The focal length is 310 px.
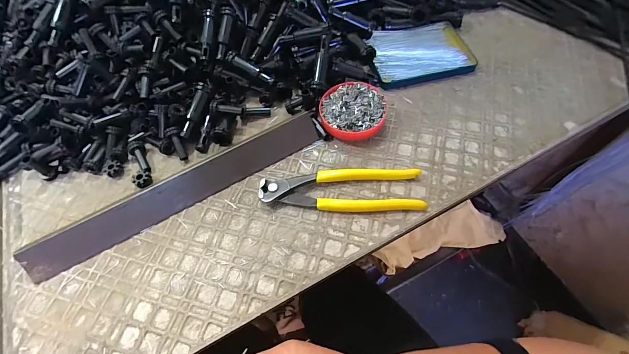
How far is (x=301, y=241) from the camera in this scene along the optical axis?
30.9 cm

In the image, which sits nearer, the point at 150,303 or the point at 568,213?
the point at 150,303

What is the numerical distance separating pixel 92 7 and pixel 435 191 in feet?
1.496

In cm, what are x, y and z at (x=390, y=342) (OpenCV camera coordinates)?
(11.3, 24.6, 46.8)

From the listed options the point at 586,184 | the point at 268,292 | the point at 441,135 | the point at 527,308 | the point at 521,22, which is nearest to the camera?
the point at 268,292

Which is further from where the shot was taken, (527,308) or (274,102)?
(527,308)

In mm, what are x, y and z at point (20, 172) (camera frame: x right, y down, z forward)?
(-355, -6, 379)

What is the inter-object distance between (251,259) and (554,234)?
1.083 meters

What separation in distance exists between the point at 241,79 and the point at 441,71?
0.855 feet

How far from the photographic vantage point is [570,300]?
1.031m

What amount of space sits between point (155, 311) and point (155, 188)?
12.0cm

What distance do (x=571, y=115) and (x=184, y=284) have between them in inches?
18.60

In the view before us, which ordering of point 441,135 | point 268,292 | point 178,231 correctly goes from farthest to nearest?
point 441,135 → point 178,231 → point 268,292

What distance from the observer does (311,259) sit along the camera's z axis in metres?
0.299

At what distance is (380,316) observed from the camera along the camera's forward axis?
48.2cm

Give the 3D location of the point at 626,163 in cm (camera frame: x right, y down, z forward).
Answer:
(74.9, -3.4, 75.5)

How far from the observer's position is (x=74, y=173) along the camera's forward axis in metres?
0.371

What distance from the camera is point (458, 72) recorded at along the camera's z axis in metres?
0.417

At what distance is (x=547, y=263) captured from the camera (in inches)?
41.90

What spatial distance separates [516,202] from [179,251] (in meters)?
1.141

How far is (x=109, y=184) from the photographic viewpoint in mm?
362

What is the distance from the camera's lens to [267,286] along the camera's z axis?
0.289 metres

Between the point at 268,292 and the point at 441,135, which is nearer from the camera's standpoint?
the point at 268,292
